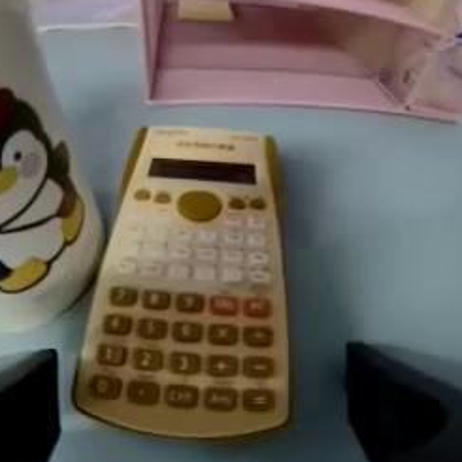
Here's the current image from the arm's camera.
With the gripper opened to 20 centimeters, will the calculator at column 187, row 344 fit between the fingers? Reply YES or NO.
YES

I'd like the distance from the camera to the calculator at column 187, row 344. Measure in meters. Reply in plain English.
From the lens, the calculator at column 187, row 344 is about 0.086 meters away.

